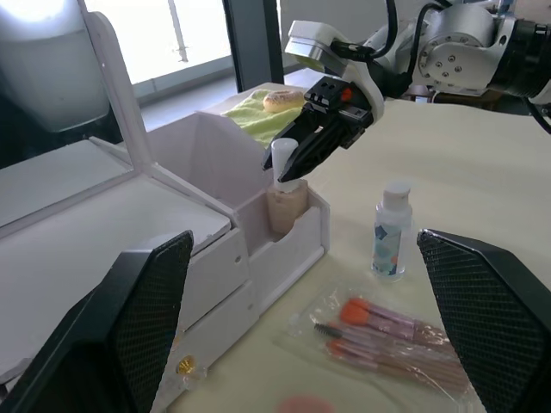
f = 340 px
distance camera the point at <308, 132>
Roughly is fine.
about 32 centimeters
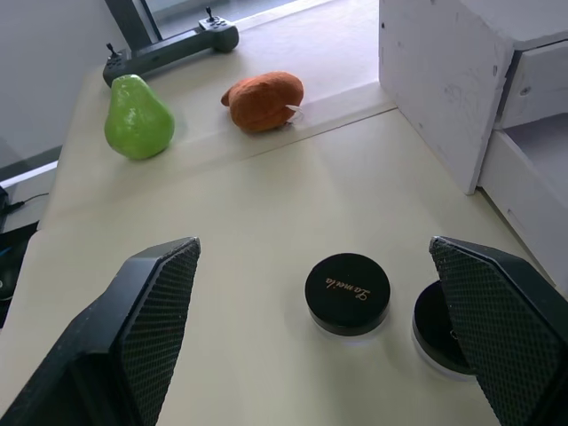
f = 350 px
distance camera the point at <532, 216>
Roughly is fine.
about 22 centimeters
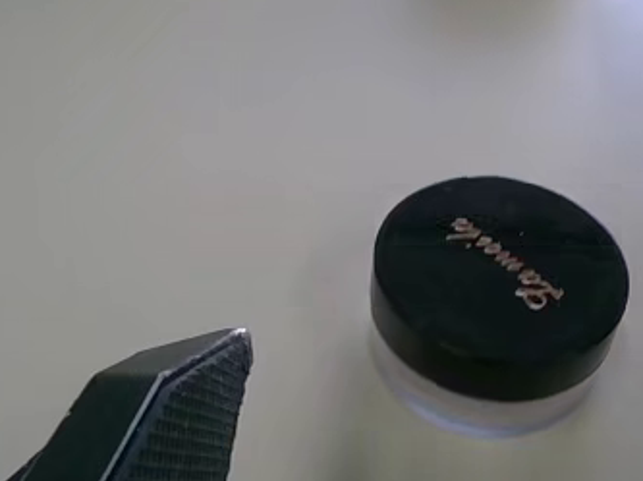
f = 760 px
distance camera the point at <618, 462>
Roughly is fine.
about 14 centimeters
